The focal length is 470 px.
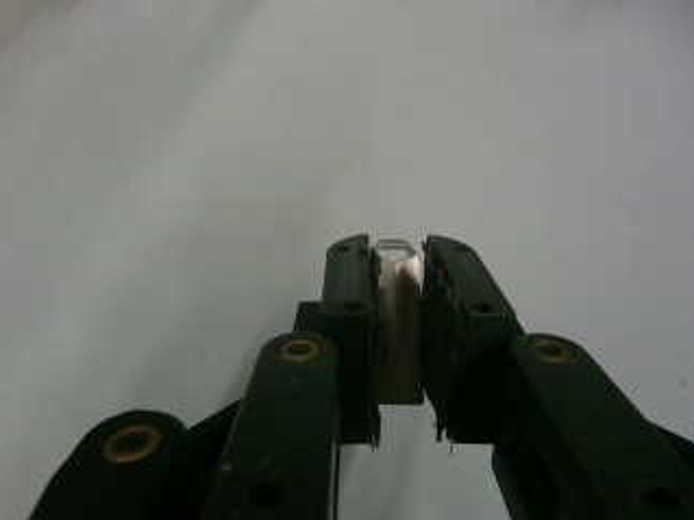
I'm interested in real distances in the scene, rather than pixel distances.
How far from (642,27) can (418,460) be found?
195mm

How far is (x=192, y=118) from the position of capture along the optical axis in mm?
167

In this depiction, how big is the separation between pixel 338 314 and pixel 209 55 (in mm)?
144

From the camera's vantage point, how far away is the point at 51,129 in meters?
0.16

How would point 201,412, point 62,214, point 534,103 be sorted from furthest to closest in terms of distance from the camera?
1. point 534,103
2. point 62,214
3. point 201,412

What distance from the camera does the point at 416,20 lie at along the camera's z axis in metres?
0.19

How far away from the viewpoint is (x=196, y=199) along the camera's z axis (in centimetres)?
15.5

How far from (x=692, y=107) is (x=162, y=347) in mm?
209

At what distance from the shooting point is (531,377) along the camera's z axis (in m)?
0.07

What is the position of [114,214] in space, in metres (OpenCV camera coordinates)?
(-0.075, -0.015, 0.152)

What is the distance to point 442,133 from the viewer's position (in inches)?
6.65

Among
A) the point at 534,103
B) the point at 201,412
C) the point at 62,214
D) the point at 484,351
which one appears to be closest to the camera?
the point at 484,351

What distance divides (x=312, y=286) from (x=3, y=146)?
0.12 metres

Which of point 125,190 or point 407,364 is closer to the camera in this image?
point 407,364

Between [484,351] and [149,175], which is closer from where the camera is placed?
[484,351]

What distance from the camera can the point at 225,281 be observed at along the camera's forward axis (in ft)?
0.47

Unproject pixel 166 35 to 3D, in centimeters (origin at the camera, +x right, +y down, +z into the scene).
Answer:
(-7.0, -8.7, 18.1)

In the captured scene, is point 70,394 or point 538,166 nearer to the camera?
point 70,394

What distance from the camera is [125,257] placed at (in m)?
0.15

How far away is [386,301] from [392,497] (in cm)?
6.3

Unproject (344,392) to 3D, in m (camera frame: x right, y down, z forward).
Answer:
(0.000, 0.022, 0.078)

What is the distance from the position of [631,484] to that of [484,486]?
0.09 metres

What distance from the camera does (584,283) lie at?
0.489ft
